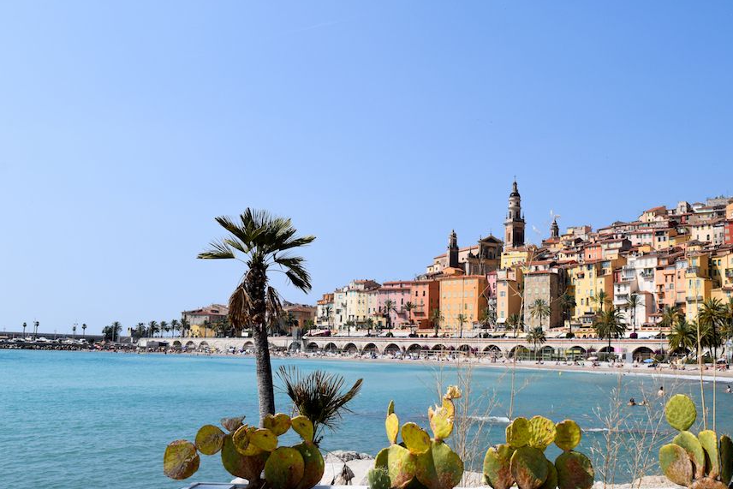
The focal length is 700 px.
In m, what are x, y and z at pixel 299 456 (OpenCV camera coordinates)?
(-0.46, 1.46, 4.85)

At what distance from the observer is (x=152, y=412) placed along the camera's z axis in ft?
109

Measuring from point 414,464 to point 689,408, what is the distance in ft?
7.11

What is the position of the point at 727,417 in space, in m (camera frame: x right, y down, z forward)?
(15.30, 7.33, 29.22)

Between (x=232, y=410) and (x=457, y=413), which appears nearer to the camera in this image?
(x=457, y=413)

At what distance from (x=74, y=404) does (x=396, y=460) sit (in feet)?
120

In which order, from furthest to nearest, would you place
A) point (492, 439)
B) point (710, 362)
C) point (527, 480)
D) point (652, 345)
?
point (652, 345) > point (710, 362) > point (492, 439) > point (527, 480)

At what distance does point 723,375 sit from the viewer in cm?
5435

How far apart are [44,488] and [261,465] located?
12.4 metres

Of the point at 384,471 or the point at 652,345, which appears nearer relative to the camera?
the point at 384,471

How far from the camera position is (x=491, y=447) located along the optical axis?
4616mm

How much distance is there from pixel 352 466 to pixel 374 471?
8654 mm

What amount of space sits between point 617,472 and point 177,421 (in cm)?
1955

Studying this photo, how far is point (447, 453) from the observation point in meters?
4.73

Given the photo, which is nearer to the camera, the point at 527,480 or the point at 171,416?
the point at 527,480

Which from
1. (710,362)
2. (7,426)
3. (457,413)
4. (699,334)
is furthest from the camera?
(710,362)

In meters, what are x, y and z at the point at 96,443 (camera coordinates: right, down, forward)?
(-8.57, 6.30, 22.45)

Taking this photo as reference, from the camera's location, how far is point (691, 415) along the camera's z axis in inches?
204

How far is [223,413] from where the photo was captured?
33159 mm

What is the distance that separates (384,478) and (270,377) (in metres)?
6.94

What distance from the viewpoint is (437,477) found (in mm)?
4717

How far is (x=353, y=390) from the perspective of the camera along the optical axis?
10257mm

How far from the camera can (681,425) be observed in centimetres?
516
